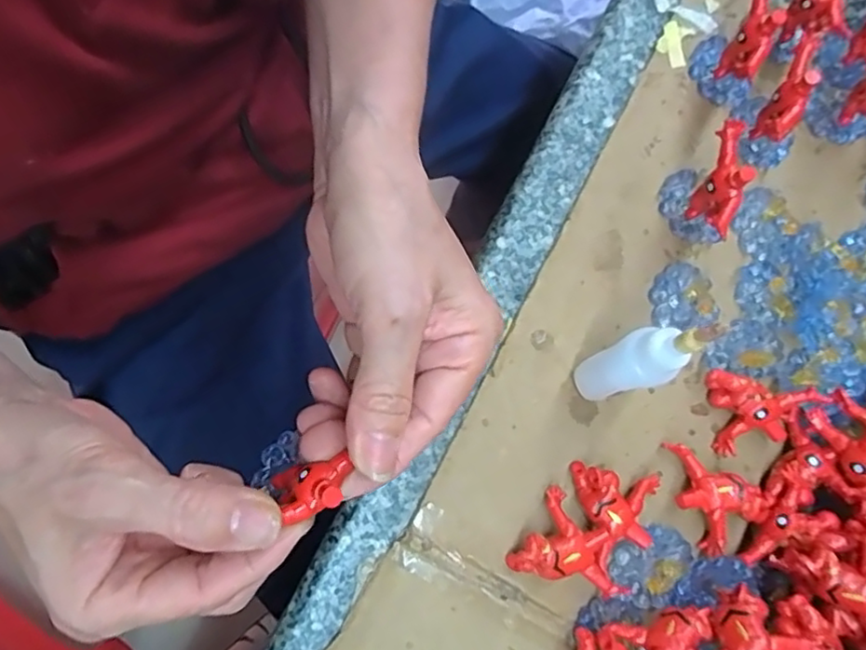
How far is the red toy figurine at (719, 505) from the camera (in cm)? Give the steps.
Opposite edges: (667, 442), (722, 554)
True size ≈ 5.5 cm
Size in the image = sqrt((722 - 667)^2 + (554 - 442)^2) = 125 px
Focal length ≈ 620 px
Depth = focal length * true size / size in the image = 620 * 5.5 / 125 = 27.3 cm
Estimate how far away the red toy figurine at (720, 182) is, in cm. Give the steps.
Opposite edges: (745, 126), (707, 222)
True size ≈ 4.8 cm
Size in the image = sqrt((745 - 707)^2 + (222 - 126)^2) = 103 px
Depth = focal length * true size / size in the image = 620 * 4.8 / 103 = 28.9 cm
